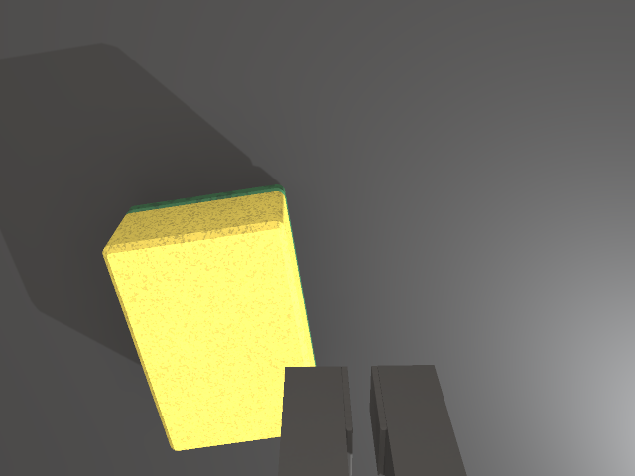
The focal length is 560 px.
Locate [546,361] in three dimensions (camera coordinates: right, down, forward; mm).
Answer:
(102, 55, 250)

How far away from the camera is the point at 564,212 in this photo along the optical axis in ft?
0.716

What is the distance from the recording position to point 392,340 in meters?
0.241

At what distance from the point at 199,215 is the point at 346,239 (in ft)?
0.197

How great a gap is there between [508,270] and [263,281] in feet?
0.347

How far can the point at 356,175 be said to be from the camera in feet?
0.679

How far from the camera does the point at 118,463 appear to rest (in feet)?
0.868

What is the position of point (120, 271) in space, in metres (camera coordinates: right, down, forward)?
(-0.064, 0.011, 0.179)

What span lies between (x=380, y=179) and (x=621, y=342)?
0.446ft

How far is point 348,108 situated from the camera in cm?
19.6

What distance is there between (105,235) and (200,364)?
6.3cm

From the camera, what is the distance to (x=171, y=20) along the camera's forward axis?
18.0 cm

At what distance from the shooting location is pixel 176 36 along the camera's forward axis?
0.182 meters

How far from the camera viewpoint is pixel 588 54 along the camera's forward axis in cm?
19.2
